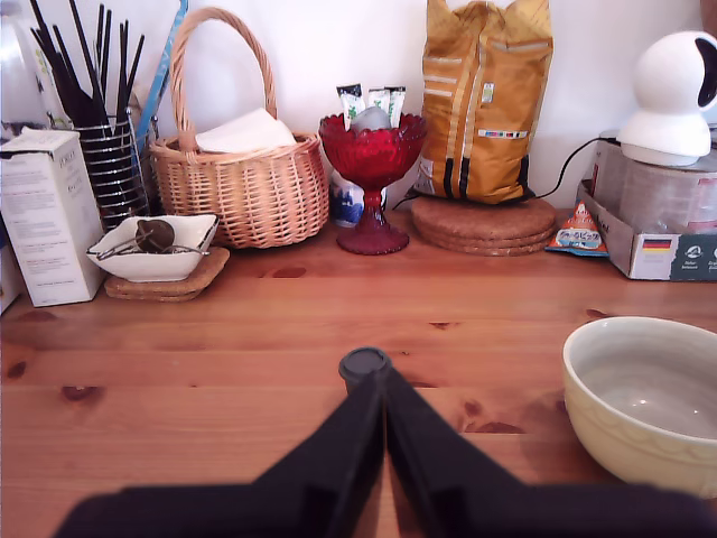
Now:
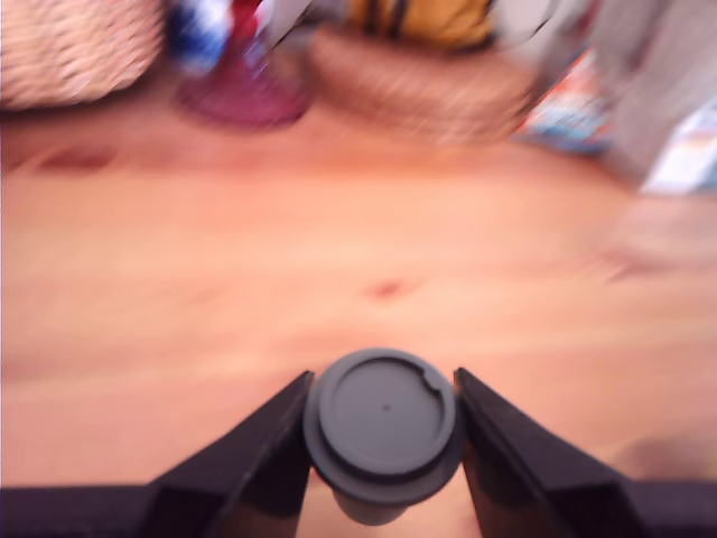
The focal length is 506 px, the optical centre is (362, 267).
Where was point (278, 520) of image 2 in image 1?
on the gripper
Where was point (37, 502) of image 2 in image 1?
on the gripper
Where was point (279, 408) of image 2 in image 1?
on the gripper
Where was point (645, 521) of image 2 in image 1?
on the gripper
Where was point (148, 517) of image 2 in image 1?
on the gripper
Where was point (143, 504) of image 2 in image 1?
on the gripper
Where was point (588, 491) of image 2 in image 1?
on the gripper
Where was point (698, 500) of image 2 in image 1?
on the gripper
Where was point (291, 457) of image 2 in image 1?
on the gripper
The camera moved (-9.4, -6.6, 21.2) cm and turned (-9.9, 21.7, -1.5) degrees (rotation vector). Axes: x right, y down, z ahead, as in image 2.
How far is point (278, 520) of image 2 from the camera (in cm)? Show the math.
Match in image 1: it moves with the camera, so can't triangulate
Depth by eye ≈ 9.8 cm
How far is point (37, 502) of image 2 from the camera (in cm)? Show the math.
Match in image 1: it moves with the camera, so can't triangulate
Depth by eye ≈ 5.7 cm
